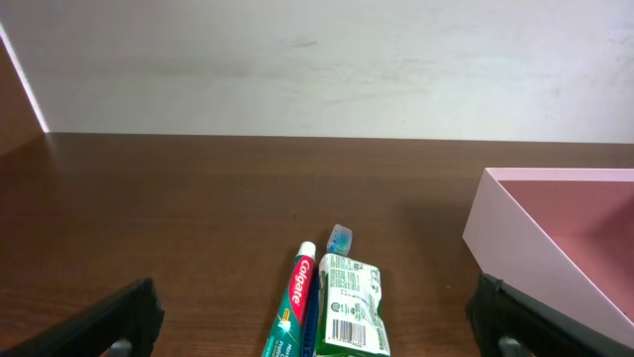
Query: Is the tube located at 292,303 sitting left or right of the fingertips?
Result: left
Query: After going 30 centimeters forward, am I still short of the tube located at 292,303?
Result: nope
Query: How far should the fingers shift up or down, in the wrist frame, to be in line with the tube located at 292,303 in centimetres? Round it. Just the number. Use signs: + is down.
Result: 14
